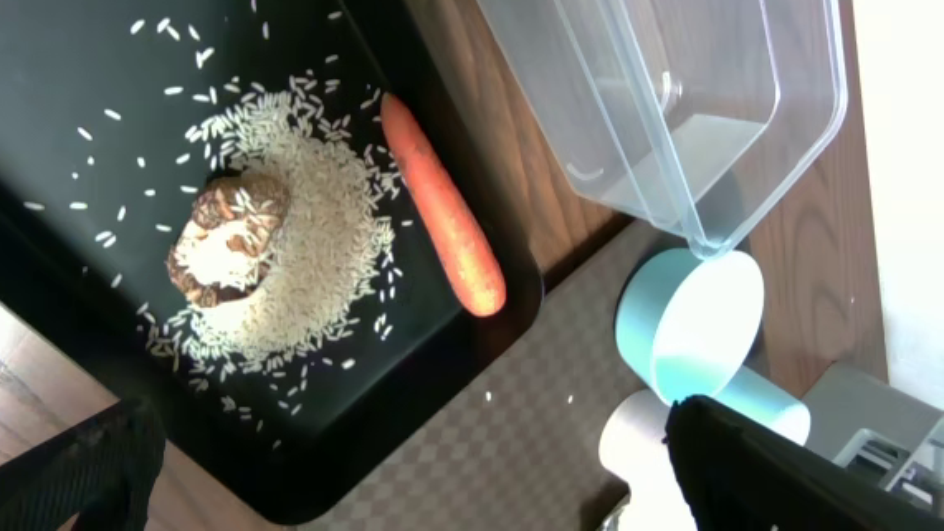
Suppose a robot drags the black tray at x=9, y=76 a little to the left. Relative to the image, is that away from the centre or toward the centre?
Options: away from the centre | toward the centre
away from the centre
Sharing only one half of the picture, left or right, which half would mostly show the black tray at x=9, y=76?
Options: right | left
left
